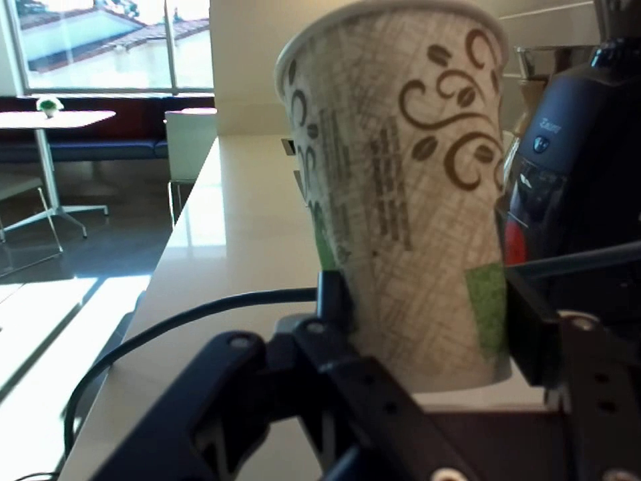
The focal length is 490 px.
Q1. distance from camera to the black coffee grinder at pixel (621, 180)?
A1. ~14.0 inches.

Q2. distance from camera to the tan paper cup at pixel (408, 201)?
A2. ~5.5 inches.

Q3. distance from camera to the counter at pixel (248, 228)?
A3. ~27.5 inches.

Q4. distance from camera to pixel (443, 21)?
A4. ~5.4 inches.

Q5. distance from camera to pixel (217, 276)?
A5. ~21.5 inches.

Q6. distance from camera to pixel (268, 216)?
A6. ~29.4 inches.

